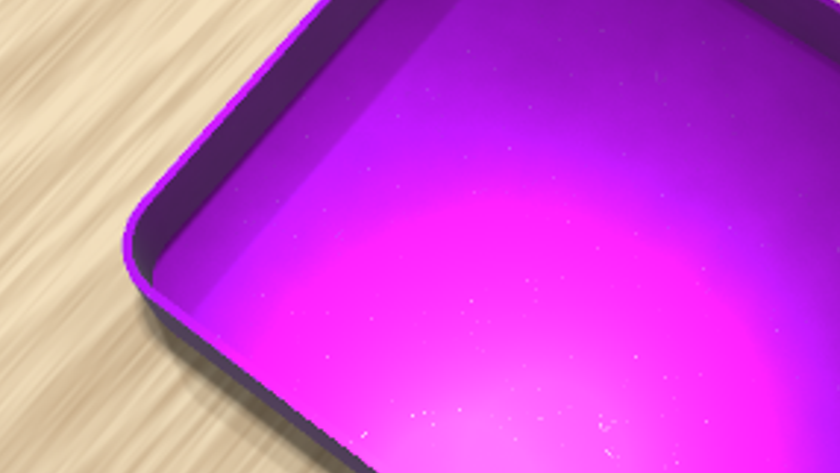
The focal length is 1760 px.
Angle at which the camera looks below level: 70°
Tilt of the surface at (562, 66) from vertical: 90°
